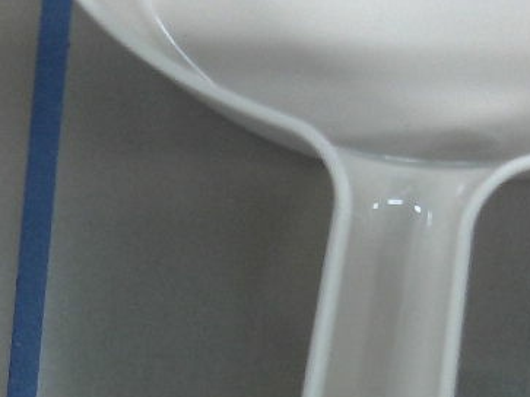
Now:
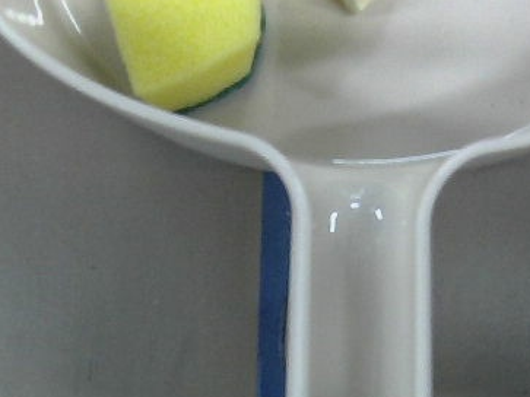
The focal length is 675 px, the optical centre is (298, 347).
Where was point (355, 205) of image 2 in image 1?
moved
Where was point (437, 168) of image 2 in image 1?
moved
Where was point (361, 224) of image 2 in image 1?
moved
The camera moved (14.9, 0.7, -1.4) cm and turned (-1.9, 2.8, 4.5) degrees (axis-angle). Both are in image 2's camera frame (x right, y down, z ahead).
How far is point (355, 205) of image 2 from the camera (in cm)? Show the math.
Same point in image 1: it moved, so can't triangulate
Estimated depth ≈ 15.8 cm
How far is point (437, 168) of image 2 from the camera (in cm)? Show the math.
Same point in image 1: it moved, so can't triangulate
Estimated depth ≈ 15.7 cm
